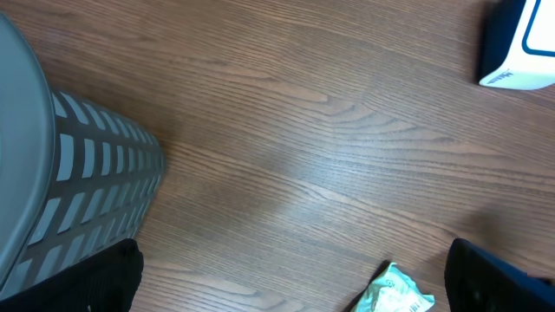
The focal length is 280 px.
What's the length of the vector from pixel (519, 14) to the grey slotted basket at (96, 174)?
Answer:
46.4 cm
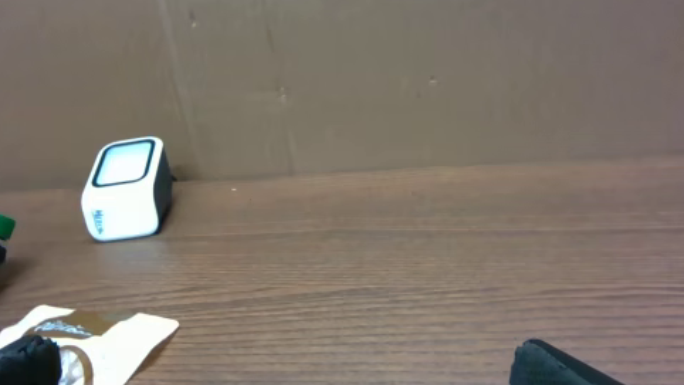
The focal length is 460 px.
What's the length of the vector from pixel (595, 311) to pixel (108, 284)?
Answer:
43.6 cm
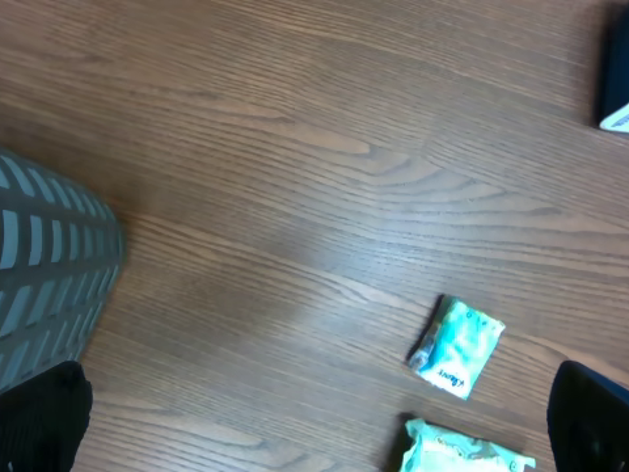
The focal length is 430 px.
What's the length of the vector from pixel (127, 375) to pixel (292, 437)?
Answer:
15.8 cm
